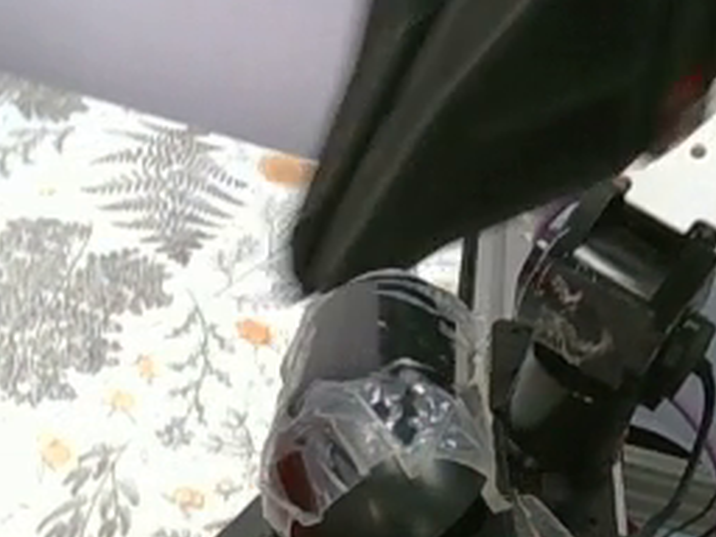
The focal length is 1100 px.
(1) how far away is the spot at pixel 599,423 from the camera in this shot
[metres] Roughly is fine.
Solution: 0.52 metres
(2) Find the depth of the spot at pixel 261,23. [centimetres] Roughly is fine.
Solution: 76 centimetres
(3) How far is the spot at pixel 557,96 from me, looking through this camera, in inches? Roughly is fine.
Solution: 9 inches
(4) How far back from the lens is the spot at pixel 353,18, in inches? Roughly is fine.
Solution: 30 inches
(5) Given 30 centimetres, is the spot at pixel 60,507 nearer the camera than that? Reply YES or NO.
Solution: NO
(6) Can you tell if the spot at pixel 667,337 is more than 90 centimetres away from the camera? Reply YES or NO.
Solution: NO
